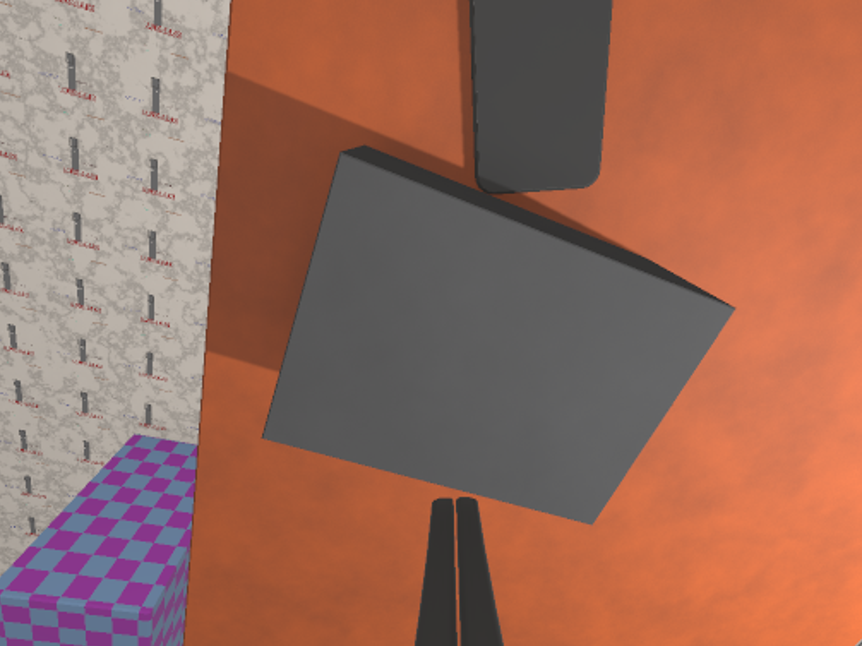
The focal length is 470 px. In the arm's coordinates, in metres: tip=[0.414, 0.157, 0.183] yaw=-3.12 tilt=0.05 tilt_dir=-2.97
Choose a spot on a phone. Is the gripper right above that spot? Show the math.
Phone: pixel (538, 55)
Going straight down, the gripper lands at: (438, 332)
Error right in the image ≈ 0.065 m
Error up in the image ≈ 0.126 m
Image right, in the arm's axes = (cos(yaw), sin(yaw)) = (cos(-3.12), sin(-3.12)) = (-1.000, -0.022)
Image up, in the arm's axes = (-sin(yaw), cos(yaw)) = (0.022, -1.000)
Move = error right · image right + error up · image up = 0.065 · (-1.000, -0.022) + 0.126 · (0.022, -1.000) = (-0.062, -0.127) m
Target = tip + move = (0.414, 0.157) + (-0.062, -0.127) = (0.352, 0.030) m
Distance to move = √((-0.062)² + (-0.127)²) = 0.141 m
Lined up (within 0.02 m)? 0.141 ≥ 0.02, so no
